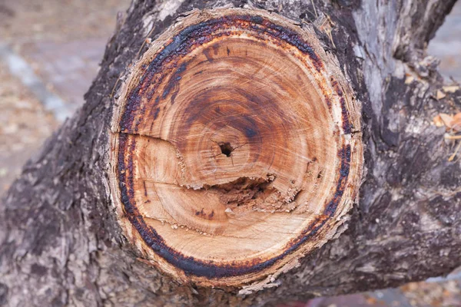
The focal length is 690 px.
Of pixel <379, 146> and pixel <207, 84>, the one in front from the camera's view is pixel <207, 84>.
The estimated depth of the dark bark ring at <233, 147> from the camera is 54.1 cm.
Relative to the camera, pixel <214, 258> sits at a depth of 54.2 cm.
In camera coordinates, pixel <226, 226> has a depth of 55.4 cm.
